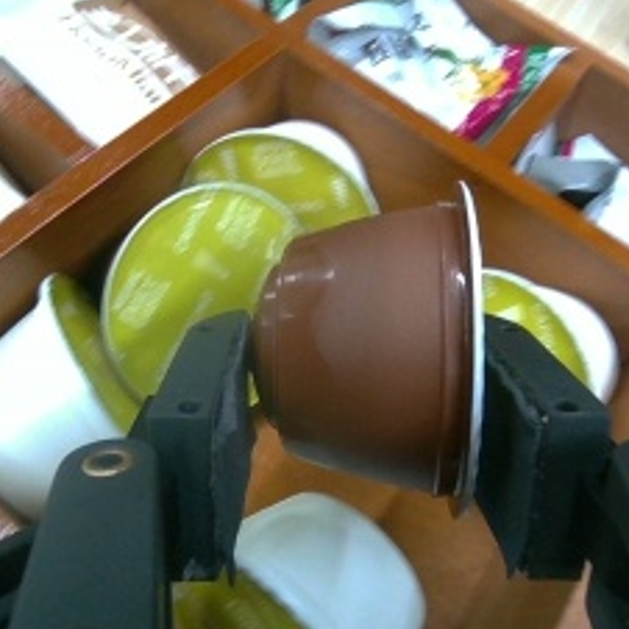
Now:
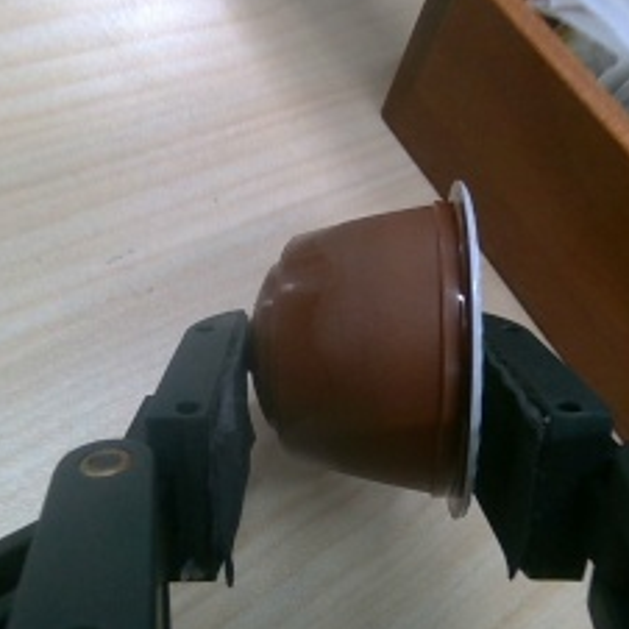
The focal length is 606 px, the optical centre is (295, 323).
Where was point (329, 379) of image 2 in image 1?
moved
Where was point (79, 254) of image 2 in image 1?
out of view
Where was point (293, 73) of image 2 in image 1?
out of view
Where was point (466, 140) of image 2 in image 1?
out of view
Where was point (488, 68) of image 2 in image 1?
out of view
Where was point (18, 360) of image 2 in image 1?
out of view
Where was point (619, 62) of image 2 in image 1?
out of view
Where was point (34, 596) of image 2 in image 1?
on the gripper
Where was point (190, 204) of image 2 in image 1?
out of view
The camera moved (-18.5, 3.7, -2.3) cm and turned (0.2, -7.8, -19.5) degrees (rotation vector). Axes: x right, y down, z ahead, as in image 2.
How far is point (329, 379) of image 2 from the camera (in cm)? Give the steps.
Same point in image 1: it moved, so can't triangulate
Depth by eye ≈ 8.3 cm
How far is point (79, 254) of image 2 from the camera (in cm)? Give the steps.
Same point in image 1: out of view, so can't triangulate
Depth by eye ≈ 13.9 cm
